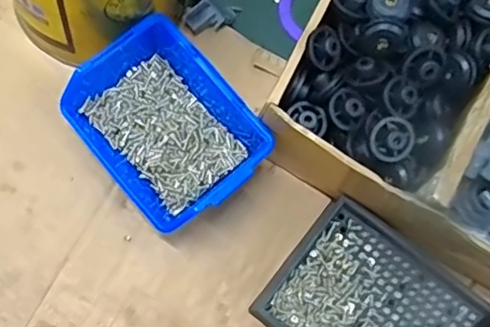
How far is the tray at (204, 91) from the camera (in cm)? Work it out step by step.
Opposite edges: (99, 52), (227, 198)
Physical span ≈ 11.8 cm
Span in pixels = √((227 - 99)² + (198 - 52)²) = 194 px
Focal length ≈ 560 px
Distance = focal length × physical span / span in pixels = 560 × 11.8 / 194 = 34.1 cm
